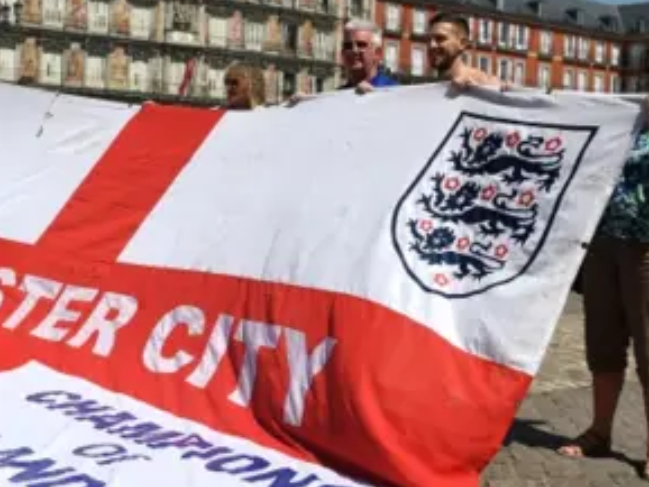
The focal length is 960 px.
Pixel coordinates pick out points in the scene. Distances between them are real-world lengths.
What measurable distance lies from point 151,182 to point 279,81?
53249mm

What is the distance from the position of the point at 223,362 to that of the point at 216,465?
649 mm

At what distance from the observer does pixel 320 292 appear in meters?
3.68

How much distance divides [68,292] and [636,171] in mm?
2582

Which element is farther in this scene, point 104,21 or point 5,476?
point 104,21

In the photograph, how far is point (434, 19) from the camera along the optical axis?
414cm

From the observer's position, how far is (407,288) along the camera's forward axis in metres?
3.51

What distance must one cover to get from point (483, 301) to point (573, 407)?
1.71m

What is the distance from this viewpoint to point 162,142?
5.01 meters

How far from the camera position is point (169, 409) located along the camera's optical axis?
3.76 m

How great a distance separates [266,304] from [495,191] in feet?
3.20

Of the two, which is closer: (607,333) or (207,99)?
(607,333)

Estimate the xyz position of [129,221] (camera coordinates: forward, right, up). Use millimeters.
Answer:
(4696, -966, 110)

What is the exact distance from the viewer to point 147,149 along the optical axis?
198 inches

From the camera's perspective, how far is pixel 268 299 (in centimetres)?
383

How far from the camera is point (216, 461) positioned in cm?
329

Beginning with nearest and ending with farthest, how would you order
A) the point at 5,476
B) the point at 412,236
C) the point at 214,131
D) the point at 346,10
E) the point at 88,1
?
the point at 5,476 < the point at 412,236 < the point at 214,131 < the point at 88,1 < the point at 346,10

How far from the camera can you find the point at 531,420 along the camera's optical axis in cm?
457

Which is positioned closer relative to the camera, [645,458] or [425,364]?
[425,364]

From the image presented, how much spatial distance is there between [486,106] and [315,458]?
1.53 m

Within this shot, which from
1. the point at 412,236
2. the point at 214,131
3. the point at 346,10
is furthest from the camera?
the point at 346,10

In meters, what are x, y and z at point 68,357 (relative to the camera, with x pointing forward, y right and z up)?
(4.24, -1.14, -0.51)

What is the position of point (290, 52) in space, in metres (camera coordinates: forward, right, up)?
(58.01, -2.06, 11.55)
